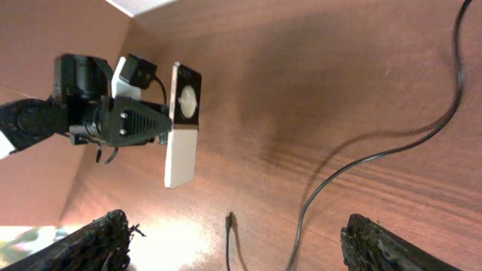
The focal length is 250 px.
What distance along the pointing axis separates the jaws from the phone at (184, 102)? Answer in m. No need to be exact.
0.25

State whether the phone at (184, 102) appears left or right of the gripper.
left

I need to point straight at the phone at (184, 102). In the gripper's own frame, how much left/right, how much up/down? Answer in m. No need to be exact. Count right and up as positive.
-0.07, -0.03

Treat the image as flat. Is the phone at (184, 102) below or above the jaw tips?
above

